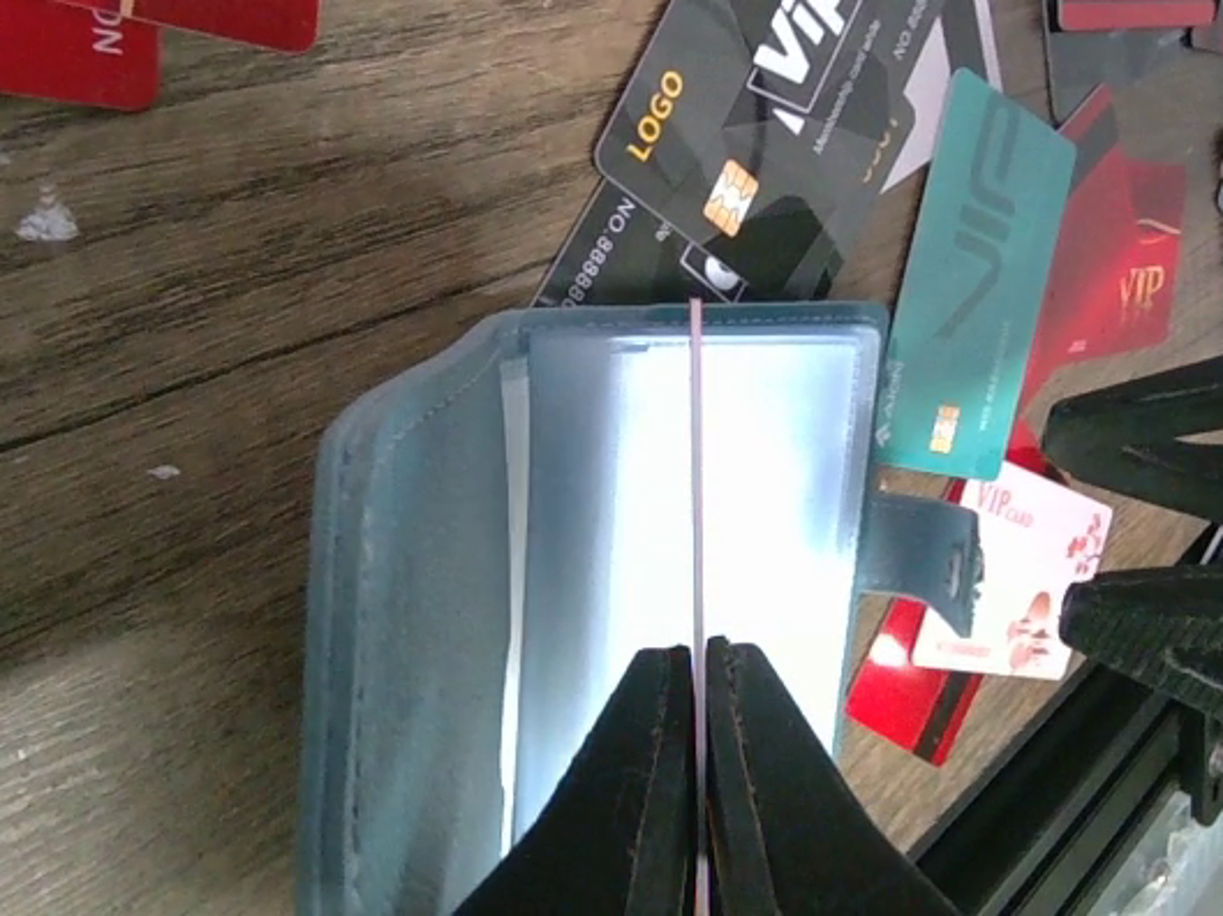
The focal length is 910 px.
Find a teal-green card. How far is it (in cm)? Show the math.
Pixel: (999, 176)
Edges: (928, 471), (1017, 105)
Apparent span = √((1017 − 928)² + (471 − 105)²) = 377 px
True span ≈ 8.6 cm
Depth = focal length × true span / apparent span = 910 × 8.6 / 377 = 20.8 cm
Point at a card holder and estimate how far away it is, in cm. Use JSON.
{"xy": [502, 544], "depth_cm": 13.2}
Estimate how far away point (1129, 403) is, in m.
0.159
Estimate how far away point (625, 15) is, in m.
0.137
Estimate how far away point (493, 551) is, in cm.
13.0
